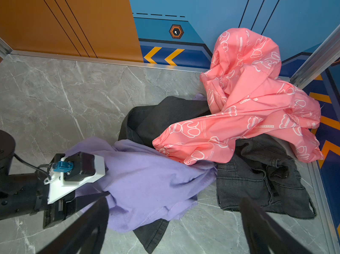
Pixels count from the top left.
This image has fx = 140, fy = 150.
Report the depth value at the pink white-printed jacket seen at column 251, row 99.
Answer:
around 27.2 centimeters
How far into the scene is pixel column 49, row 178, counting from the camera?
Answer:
around 23.4 centimeters
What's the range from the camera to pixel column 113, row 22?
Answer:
around 46.5 centimeters
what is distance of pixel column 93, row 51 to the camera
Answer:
around 58.4 centimeters
